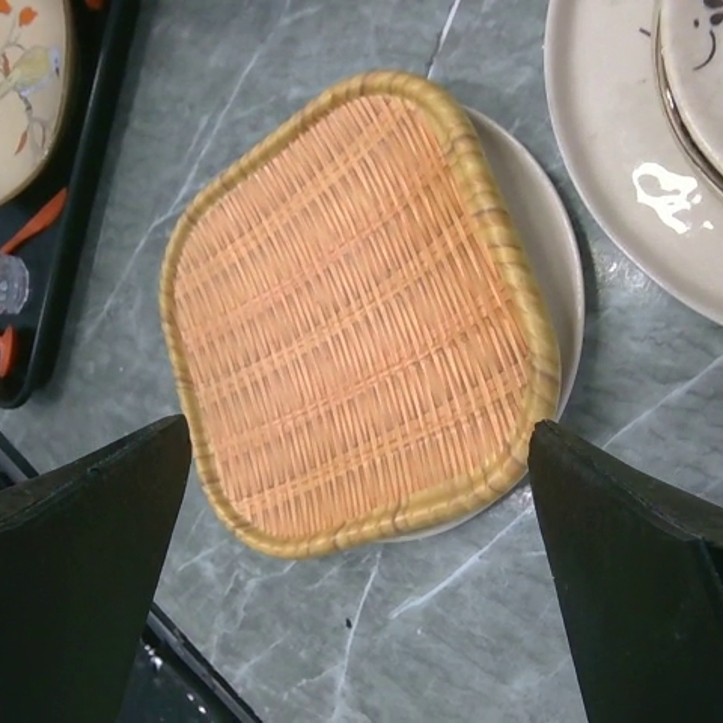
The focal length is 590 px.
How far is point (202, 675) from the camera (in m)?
0.35
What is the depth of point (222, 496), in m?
0.30
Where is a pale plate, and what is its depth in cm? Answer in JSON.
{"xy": [536, 210], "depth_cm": 24.0}
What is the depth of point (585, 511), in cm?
10.8
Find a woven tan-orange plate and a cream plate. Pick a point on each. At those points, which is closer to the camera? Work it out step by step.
Woven tan-orange plate: at (359, 332), depth ≈ 27.4 cm
Cream plate: at (5, 89), depth ≈ 48.3 cm
Comparison: 27.4 < 48.3
Closer to the camera: woven tan-orange plate
